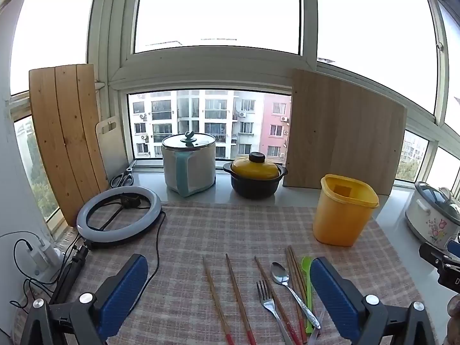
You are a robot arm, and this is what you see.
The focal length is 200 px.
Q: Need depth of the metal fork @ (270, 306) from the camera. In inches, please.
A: 12 in.
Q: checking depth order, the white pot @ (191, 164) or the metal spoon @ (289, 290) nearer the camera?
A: The metal spoon.
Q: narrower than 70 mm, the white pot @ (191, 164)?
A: Nope.
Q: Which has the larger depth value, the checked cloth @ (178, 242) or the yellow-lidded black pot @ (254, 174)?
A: The yellow-lidded black pot.
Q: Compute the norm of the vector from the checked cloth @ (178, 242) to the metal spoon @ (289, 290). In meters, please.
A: 0.26 m.
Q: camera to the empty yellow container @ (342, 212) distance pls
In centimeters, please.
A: 37 cm.
